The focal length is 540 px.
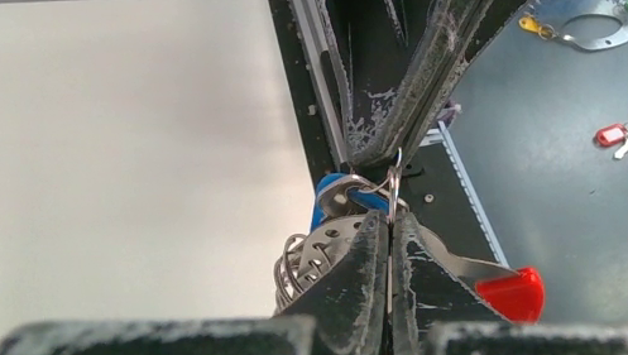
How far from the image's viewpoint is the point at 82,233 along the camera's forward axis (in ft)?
1.716

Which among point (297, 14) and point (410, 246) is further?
point (297, 14)

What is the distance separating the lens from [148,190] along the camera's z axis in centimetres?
55.3

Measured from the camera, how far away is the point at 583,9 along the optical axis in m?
0.752

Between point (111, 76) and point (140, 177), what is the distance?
15.0 centimetres

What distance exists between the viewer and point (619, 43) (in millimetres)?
713

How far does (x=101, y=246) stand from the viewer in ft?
1.690

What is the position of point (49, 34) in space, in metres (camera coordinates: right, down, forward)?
(-0.304, -0.168, 0.678)

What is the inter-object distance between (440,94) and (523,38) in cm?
63.1

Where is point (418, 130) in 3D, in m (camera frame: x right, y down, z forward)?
(0.030, -0.013, 0.152)

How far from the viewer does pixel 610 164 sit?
580 mm

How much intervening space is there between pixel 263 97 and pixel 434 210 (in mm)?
235

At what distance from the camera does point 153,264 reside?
0.506 metres

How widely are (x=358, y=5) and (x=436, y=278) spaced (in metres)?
0.116

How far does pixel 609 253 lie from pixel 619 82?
274 millimetres

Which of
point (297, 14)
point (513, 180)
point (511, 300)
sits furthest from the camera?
point (297, 14)

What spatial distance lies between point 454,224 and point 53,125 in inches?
16.51

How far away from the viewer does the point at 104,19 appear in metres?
0.697

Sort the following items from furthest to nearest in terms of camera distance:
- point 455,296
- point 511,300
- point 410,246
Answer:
point 511,300 > point 410,246 > point 455,296

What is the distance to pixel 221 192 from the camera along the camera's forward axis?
0.553 metres

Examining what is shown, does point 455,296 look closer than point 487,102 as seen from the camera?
Yes

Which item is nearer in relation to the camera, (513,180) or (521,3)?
(521,3)

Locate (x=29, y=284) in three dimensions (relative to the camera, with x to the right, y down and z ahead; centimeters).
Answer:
(-23.2, 8.8, 49.4)
